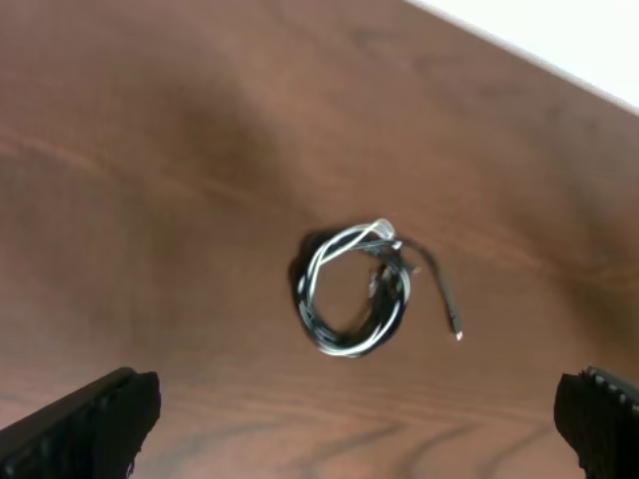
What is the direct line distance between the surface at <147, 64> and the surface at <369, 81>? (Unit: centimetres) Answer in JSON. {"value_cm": 24}
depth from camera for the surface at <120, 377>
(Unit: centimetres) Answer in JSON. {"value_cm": 9}
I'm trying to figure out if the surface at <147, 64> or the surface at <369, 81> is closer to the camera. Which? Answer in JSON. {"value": "surface at <147, 64>"}
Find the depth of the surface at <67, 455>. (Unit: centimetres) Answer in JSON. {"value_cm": 8}
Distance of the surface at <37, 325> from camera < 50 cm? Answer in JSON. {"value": true}
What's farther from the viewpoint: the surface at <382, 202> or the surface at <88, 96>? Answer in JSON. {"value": "surface at <382, 202>"}
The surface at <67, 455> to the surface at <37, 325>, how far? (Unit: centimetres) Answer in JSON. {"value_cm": 29}
